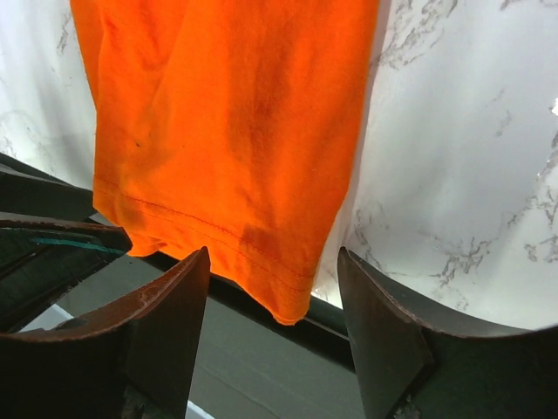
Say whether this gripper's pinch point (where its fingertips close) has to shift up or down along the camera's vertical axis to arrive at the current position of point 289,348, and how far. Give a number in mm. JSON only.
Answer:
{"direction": "down", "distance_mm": 56}

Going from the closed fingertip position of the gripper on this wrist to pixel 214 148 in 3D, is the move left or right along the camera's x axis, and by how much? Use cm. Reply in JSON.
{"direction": "left", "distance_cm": 2.5}

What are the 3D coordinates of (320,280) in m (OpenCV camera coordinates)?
(0.021, 0.034, 0.163)

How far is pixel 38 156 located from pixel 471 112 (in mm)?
290

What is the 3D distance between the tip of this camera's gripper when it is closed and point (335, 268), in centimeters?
3.0

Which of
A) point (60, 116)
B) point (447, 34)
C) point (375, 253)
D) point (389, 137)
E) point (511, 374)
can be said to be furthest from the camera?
point (60, 116)

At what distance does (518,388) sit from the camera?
0.044 meters

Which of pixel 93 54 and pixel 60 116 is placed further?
pixel 60 116

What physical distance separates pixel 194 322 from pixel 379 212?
81 millimetres

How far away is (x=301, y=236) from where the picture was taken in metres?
0.145

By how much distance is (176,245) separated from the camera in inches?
7.40

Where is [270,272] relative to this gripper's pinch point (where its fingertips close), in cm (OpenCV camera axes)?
(-0.1, 0.7, 0.4)

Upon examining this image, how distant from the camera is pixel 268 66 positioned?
127mm

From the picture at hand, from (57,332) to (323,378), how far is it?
0.154 m

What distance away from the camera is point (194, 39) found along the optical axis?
0.131m

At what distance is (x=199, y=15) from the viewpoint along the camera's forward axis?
0.414 ft

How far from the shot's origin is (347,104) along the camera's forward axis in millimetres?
121

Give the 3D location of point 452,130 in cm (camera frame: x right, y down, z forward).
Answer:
(5.8, -2.6, 11.2)

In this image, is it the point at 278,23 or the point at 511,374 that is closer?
the point at 511,374

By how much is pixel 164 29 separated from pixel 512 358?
0.548 feet

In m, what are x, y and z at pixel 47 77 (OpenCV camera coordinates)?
(-0.147, -0.085, 0.216)

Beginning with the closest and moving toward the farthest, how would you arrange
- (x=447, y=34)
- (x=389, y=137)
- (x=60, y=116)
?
(x=447, y=34) < (x=389, y=137) < (x=60, y=116)

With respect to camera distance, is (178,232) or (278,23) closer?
(278,23)

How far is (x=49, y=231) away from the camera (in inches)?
5.94

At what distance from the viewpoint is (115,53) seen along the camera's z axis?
0.163 meters

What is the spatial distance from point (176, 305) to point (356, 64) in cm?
9.7

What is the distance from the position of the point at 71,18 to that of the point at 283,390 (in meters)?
0.244
